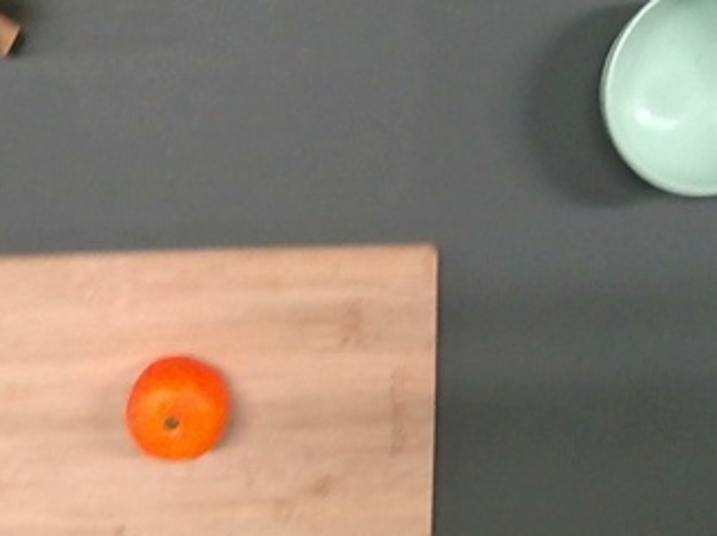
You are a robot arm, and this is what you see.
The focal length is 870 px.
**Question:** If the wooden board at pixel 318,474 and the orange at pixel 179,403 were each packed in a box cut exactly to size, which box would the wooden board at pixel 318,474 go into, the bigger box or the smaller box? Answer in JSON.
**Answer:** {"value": "the bigger box"}

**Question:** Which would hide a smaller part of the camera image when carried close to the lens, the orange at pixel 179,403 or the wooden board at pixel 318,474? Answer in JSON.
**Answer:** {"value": "the orange"}

